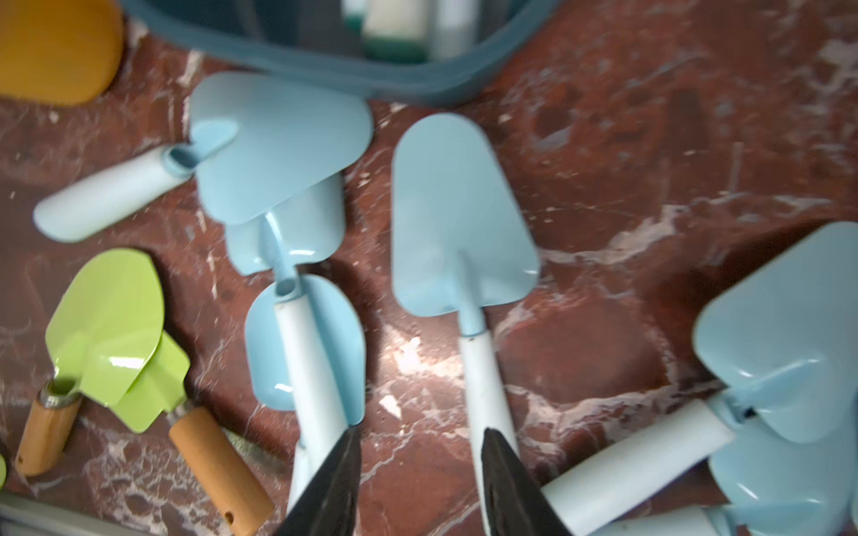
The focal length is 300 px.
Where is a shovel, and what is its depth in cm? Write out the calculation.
Location: (156, 393)
Endpoints: (140, 373), (273, 506)
Size in the image = sqrt((273 - 140)^2 + (506 - 373)^2) = 188 px
Physical size: about 12.2 cm
Depth = focal length * physical size / size in the image = 300 * 12.2 / 188 = 19.5 cm
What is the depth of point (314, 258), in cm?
15.6
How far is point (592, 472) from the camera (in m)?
0.157
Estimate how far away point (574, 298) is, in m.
0.158
